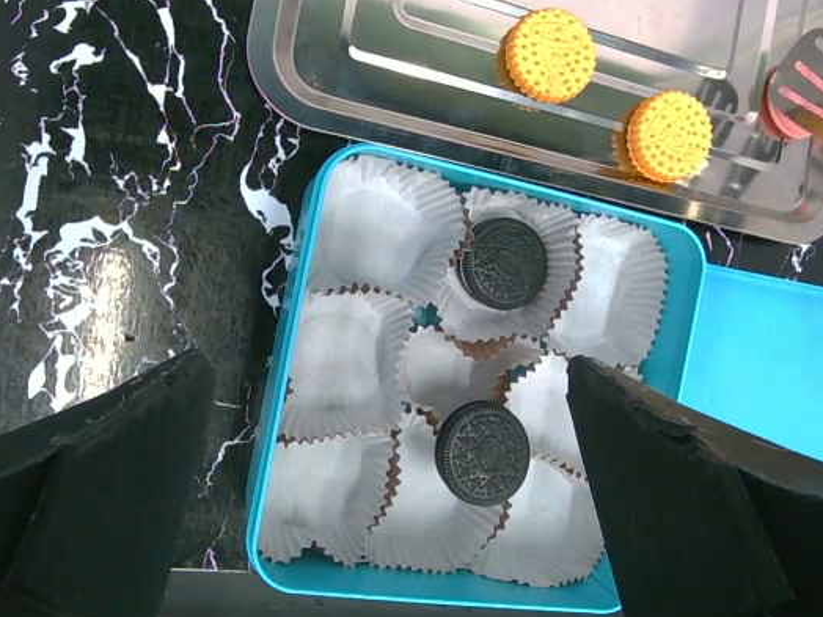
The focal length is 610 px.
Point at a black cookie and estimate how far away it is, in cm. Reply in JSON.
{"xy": [481, 449], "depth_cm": 27.6}
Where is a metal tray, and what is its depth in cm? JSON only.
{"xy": [387, 7], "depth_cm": 29.9}
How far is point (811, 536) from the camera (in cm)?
6.5
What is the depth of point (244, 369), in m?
0.291
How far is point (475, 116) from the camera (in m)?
0.312
